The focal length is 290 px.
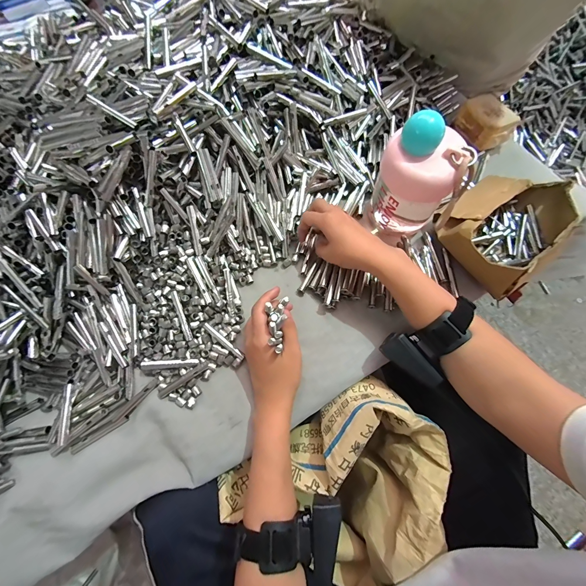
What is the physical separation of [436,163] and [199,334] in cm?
34.3

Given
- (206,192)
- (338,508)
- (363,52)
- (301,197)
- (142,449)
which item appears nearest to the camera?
(338,508)

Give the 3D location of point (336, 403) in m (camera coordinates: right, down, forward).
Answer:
(0.055, 0.139, 0.360)

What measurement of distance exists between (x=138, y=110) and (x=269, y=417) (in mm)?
398

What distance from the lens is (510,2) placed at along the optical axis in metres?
0.359

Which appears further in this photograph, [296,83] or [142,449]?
[296,83]

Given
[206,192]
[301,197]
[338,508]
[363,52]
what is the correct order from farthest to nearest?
[363,52] → [301,197] → [206,192] → [338,508]

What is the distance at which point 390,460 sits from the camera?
0.393 metres

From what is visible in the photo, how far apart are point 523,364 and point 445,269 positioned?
15.7cm

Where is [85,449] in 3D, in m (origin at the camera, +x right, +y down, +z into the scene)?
(-0.239, 0.180, 0.330)

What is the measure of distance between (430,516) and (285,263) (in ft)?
1.142

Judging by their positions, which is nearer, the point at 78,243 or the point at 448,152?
the point at 448,152

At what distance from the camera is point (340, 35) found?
479mm

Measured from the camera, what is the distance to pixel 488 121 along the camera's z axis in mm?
449

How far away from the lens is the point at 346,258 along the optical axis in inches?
13.42

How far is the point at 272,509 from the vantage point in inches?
10.68

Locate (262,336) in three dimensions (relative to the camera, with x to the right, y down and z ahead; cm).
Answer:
(-3.4, 4.8, 31.7)

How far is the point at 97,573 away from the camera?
24.03 inches

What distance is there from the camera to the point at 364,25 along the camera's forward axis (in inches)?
20.40

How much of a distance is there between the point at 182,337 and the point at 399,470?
329 mm

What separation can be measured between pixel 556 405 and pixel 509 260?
21.8 centimetres

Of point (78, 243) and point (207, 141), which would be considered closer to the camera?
point (78, 243)

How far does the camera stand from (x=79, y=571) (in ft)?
1.996
